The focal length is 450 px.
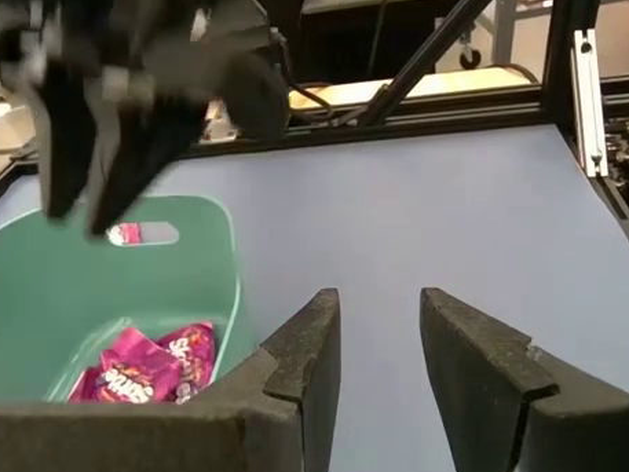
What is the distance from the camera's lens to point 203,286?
0.364 metres

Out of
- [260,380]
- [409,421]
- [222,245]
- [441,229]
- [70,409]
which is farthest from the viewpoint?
[441,229]

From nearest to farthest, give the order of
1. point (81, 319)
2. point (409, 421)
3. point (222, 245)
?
point (409, 421), point (222, 245), point (81, 319)

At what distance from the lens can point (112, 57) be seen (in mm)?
211

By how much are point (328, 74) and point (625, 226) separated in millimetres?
689

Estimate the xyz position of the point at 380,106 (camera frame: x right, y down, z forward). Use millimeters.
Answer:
(82, -159, 546)

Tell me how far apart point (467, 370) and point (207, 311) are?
1.068ft

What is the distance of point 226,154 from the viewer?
60.3 centimetres

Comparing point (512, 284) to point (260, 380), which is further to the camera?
point (512, 284)

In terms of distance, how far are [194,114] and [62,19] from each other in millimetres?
66

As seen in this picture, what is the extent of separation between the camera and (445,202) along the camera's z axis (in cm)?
44.7

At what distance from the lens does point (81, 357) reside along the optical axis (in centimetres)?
37.7

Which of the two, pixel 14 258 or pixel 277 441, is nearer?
pixel 277 441

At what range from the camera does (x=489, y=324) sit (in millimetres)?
82

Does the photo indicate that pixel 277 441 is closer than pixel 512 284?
Yes

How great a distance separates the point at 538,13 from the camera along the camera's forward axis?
6.364 feet

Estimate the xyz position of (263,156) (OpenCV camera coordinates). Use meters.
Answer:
(-0.065, -0.103, 0.582)

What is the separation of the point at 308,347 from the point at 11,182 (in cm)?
72.4

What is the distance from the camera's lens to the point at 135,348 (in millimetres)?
354

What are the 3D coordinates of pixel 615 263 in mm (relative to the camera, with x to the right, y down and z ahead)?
(244, 22, 347)

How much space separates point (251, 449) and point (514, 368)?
0.142 feet

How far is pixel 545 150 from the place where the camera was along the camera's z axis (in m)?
0.482

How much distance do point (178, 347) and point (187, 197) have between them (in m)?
0.121
